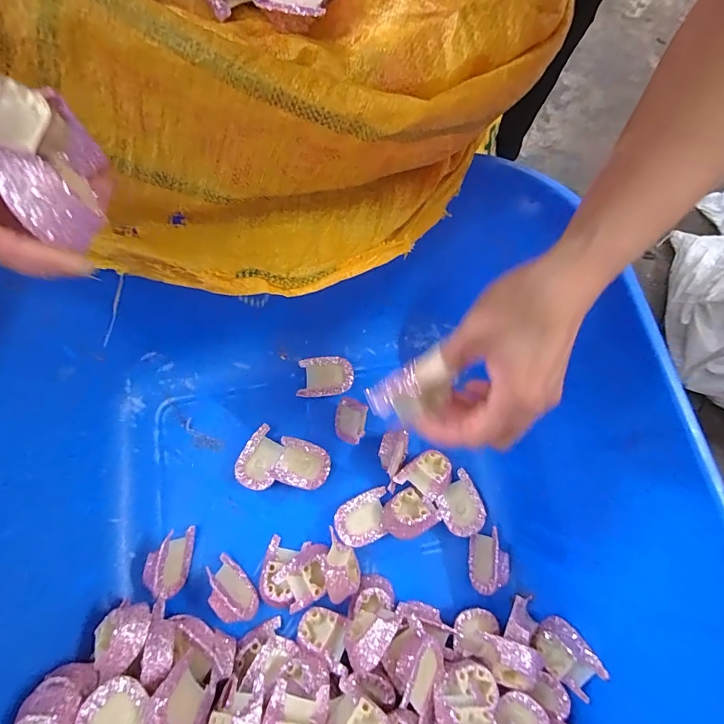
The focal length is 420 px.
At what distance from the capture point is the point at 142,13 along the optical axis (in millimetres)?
210

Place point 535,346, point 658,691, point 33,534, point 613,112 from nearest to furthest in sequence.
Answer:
point 535,346
point 658,691
point 33,534
point 613,112

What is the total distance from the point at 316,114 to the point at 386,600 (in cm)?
36.8

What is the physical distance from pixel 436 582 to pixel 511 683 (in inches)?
3.51

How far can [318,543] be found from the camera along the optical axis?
38.9cm

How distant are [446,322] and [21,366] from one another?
38.3 cm

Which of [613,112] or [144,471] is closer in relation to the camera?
[144,471]

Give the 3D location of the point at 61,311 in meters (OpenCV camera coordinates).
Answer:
(-0.249, -0.042, 0.347)

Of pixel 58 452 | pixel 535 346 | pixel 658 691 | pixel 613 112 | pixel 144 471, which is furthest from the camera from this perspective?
pixel 613 112

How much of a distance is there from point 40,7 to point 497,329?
28.5 centimetres

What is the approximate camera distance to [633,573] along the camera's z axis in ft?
1.024

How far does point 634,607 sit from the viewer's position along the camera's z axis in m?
0.312

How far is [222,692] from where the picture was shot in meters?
0.316

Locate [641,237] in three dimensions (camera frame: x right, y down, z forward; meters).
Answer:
(0.144, -0.064, 0.216)

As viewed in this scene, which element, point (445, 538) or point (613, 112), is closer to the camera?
point (445, 538)

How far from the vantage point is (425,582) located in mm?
386

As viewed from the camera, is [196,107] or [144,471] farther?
[144,471]

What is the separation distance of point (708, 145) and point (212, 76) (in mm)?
250

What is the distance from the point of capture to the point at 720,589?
25.8cm

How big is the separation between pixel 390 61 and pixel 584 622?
430mm

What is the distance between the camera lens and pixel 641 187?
208mm

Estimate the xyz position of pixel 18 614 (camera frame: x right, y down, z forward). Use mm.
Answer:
(-244, 180, 298)

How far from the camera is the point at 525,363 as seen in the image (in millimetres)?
221
